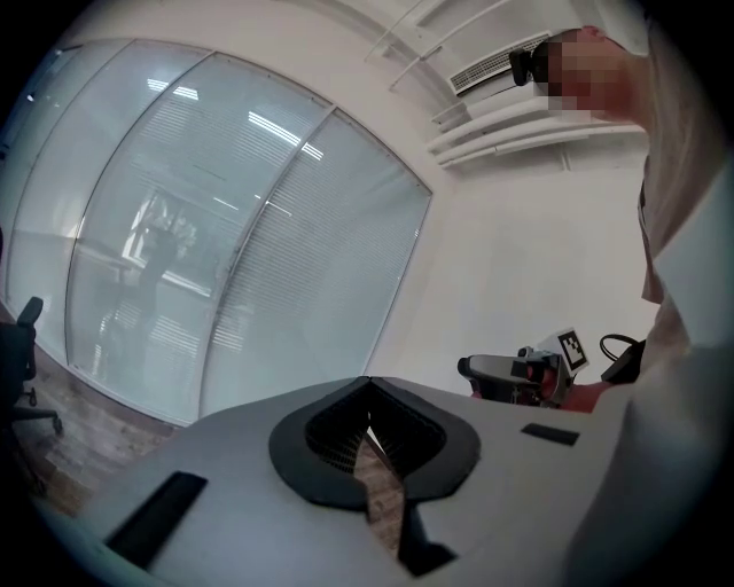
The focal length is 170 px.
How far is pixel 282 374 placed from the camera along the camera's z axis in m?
1.01

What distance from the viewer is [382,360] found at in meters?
1.42

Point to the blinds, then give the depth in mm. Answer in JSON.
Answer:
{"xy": [311, 265], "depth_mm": 1023}

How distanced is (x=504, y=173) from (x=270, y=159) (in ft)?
6.63

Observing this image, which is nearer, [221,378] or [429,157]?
[221,378]

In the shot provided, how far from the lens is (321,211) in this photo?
1002 millimetres

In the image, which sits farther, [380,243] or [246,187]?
[380,243]

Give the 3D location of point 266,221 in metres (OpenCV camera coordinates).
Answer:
(-0.565, -0.404, 0.852)

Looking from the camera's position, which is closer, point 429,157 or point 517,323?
point 517,323

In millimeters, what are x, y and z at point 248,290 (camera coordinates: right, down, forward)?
(-661, -18, 852)

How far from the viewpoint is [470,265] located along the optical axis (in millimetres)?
1307

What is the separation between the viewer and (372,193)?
3.803 feet

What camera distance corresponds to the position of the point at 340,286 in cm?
113.8

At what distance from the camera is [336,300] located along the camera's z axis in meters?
1.14

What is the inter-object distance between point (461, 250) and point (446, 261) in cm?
16.8

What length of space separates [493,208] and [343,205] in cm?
133.1

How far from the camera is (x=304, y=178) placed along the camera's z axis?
0.91 m

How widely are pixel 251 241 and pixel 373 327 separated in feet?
3.30
